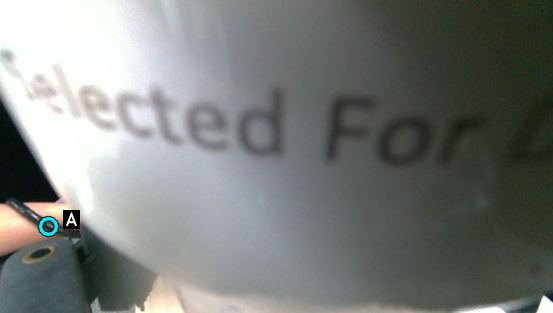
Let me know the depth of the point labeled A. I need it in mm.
397 millimeters.

